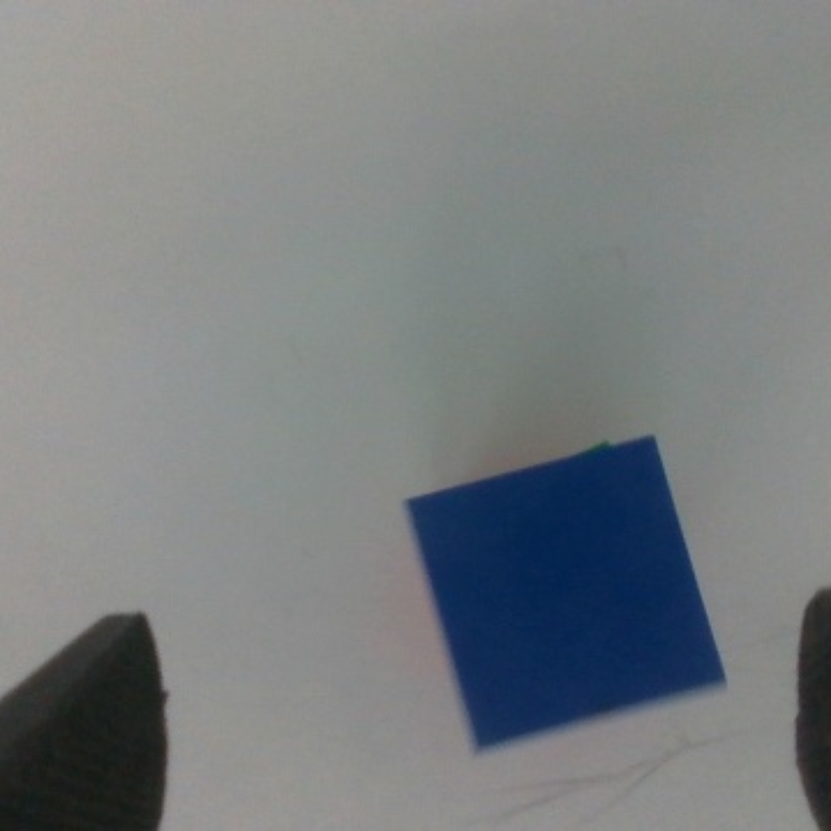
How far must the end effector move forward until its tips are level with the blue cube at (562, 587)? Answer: about 3.2 inches
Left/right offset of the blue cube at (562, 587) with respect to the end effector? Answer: right by 0.6 inches
